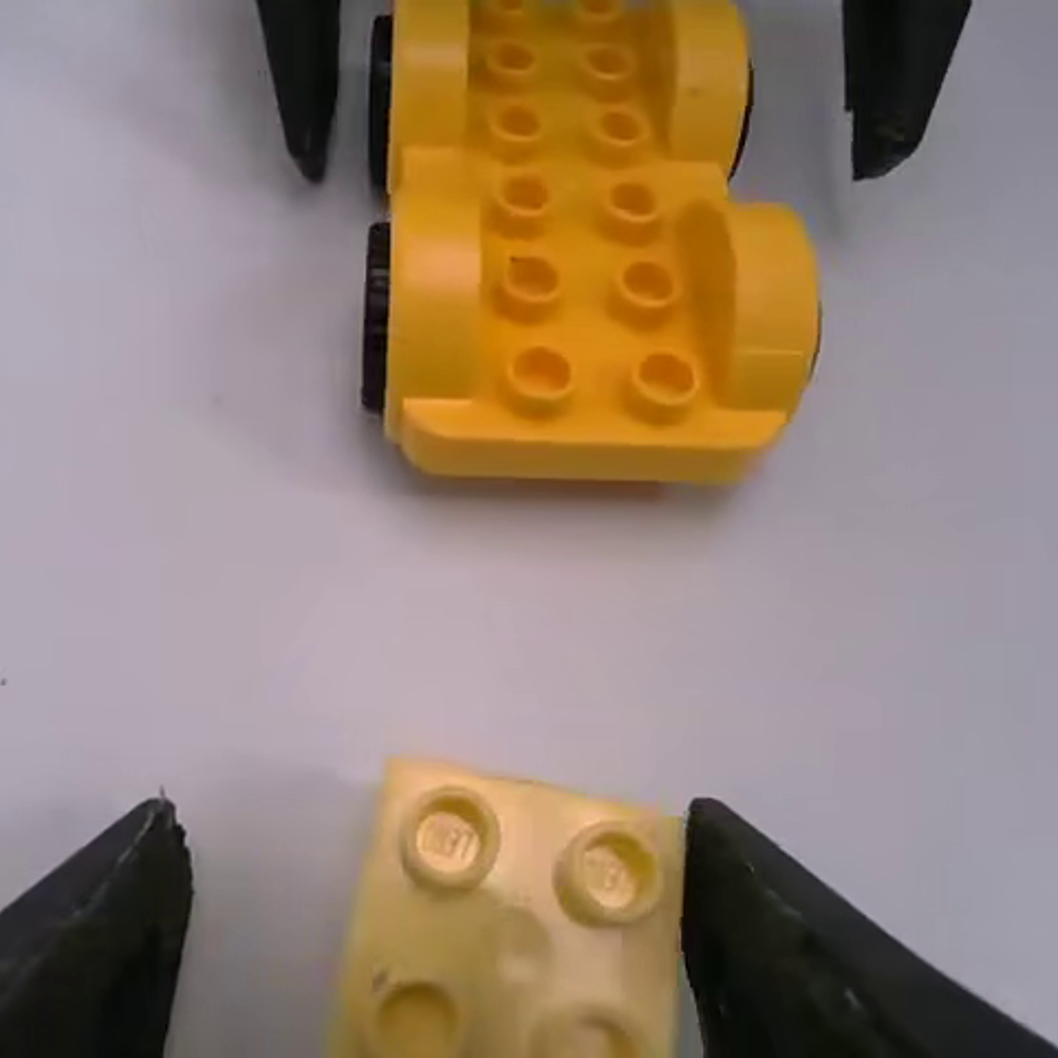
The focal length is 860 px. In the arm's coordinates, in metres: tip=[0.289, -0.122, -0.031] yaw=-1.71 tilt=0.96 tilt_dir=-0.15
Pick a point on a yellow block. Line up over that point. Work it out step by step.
Yellow block: at (516, 920)
Spot straight below the gripper: (424, 849)
Offset right in the picture ≈ 0.008 m
Offset up in the picture ≈ -0.008 m
Picture right, in the arm's axes = (cos(yaw), sin(yaw)) = (cos(-1.71), sin(-1.71)) = (-0.139, -0.990)
Picture up, in the arm's axes = (-sin(yaw), cos(yaw)) = (0.990, -0.139)
Move = offset right × picture right + offset up × picture up = 0.008 × (-0.139, -0.990) + (-0.008) × (0.990, -0.139) = (-0.009, -0.007) m
Goal = tip + move = (0.289, -0.122) + (-0.009, -0.007) = (0.280, -0.129) m
Distance to move = √((-0.009)² + (-0.007)²) = 0.011 m
Already lined up (within 0.02 m)? 0.011 < 0.02, so yes
